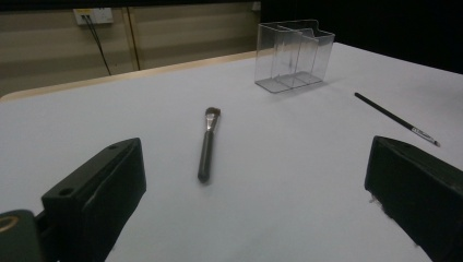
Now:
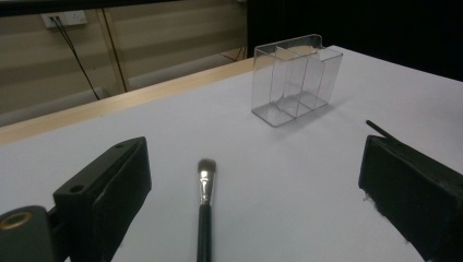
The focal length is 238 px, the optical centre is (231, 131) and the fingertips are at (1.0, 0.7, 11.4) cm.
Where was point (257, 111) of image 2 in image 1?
[259, 82]
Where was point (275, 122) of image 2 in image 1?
[274, 90]
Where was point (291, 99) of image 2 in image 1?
[289, 76]
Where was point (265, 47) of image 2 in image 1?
[268, 24]
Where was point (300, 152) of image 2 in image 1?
[294, 110]
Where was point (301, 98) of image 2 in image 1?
[299, 76]
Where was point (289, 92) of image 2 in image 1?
[289, 72]
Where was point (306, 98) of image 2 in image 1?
[303, 76]
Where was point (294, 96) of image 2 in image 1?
[292, 75]
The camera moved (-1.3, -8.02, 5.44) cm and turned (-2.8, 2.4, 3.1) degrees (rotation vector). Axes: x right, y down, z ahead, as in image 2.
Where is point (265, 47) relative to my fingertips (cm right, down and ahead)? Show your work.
Same point in image 1: (268, 24)
Lens distortion: small
Without the rotation = (268, 24) rotated by (2.8, -2.4, -3.1) degrees = (252, 9)
Shift in y = 9 − 47 = -38 px
Pixels from centre = 9 − 131 = -122 px
Depth = (focal length × move down − pixels from centre × move ahead) ÷ shift = (238 × (-8.02) − (-122) × 5.44) ÷ (-38) = (-1908.76 − (-663.68)) ÷ (-38) = -1245.08 ÷ (-38) = 32.8 cm
Right of the camera = (x − centre x) × depth ÷ focal length = (265 − 231) × 32.8 ÷ 238 = 4.7 cm
Down from the camera = (y − centre y) × depth ÷ focal length = (47 − 131) × 32.8 ÷ 238 = -11.6 cm
From the fingertips = (right, down, depth) − fingertips = (4.7, -11.6, 32.8) − (1.0, 0.7, 11.4) = (3.7, -12.3, 21.4) cm
Between the fingers? no
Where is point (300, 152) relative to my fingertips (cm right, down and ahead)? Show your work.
Same point in image 1: (294, 110)
Lens distortion: small
Without the rotation = (294, 110) rotated by (2.8, -2.4, -3.1) degrees = (282, 95)
Shift in y = 95 − 152 = -57 px
Pixels from centre = 95 − 131 = -36 px
Depth = (focal length × move down − pixels from centre × move ahead) ÷ shift = (238 × (-8.02) − (-36) × 5.44) ÷ (-57) = (-1908.76 − (-195.84)) ÷ (-57) = -1712.92 ÷ (-57) = 30.1 cm
Right of the camera = (x − centre x) × depth ÷ focal length = (300 − 231) × 30.1 ÷ 238 = 8.7 cm
Down from the camera = (y − centre y) × depth ÷ focal length = (152 − 131) × 30.1 ÷ 238 = 2.7 cm
From the fingertips = (right, down, depth) − fingertips = (8.7, 2.7, 30.1) − (1.0, 0.7, 11.4) = (7.7, 2.0, 18.7) cm
Between the fingers? no
